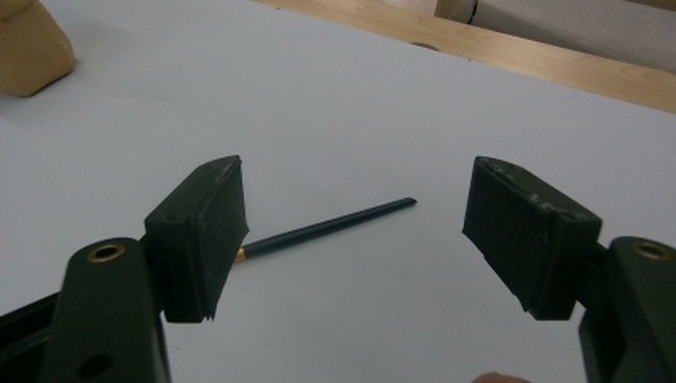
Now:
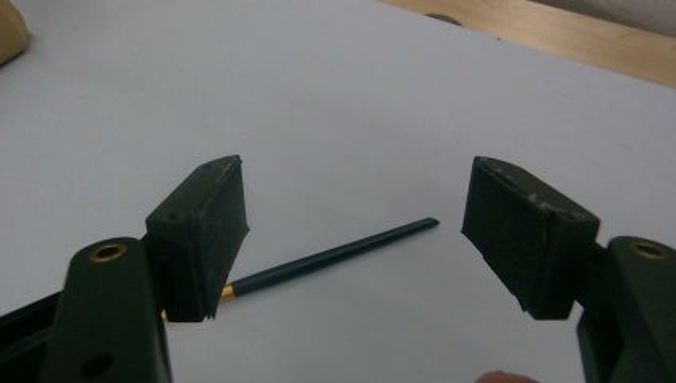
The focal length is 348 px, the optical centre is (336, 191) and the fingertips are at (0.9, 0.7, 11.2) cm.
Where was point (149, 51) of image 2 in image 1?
[173, 71]
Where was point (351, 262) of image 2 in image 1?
[344, 232]
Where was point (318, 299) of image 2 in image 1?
[315, 261]
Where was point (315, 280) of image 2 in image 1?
[314, 246]
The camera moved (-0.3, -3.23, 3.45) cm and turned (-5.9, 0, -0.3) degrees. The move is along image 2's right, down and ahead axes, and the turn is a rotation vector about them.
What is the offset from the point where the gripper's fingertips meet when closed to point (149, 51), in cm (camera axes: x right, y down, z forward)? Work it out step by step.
Match in image 1: (173, 71)
Lens distortion: small
Without the rotation = (173, 71) rotated by (5.9, 0, 0.3) degrees = (167, 28)
Parallax in y = 28 - 51 = -23 px
Pixels from centre = 28 - 191 = -163 px
Depth = (focal length * move down - pixels from centre * move ahead) / parallax = (348 * (-3.23) - (-163) * 3.45) / (-23) = (-1124.04 - (-562.35)) / (-23) = -561.69 / (-23) = 24.4 cm
Right of the camera = (x - centre x) * depth / focal length = (149 - 336) * 24.4 / 348 = -13.1 cm
Down from the camera = (y - centre y) * depth / focal length = (51 - 191) * 24.4 / 348 = -9.8 cm
From the fingertips = (right, down, depth) - fingertips = (-13.1, -9.8, 24.4) - (0.9, 0.7, 11.2) = (-14.0, -10.5, 13.2) cm
Would the fingertips close on that exact spot? no
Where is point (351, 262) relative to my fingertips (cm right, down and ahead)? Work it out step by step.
Match in image 1: (344, 232)
Lens distortion: small
Without the rotation = (344, 232) rotated by (5.9, 0, 0.3) degrees = (344, 196)
Parallax in y = 196 - 262 = -66 px
Pixels from centre = 196 - 191 = 5 px
Depth = (focal length * move down - pixels from centre * move ahead) / parallax = (348 * (-3.23) - 5 * 3.45) / (-66) = (-1124.04 - 17.25) / (-66) = -1141.29 / (-66) = 17.3 cm
Right of the camera = (x - centre x) * depth / focal length = (351 - 336) * 17.3 / 348 = 0.7 cm
Down from the camera = (y - centre y) * depth / focal length = (262 - 191) * 17.3 / 348 = 3.5 cm
From the fingertips = (right, down, depth) - fingertips = (0.7, 3.5, 17.3) - (0.9, 0.7, 11.2) = (-0.2, 2.8, 6.1) cm
Would the fingertips close on that exact spot? no
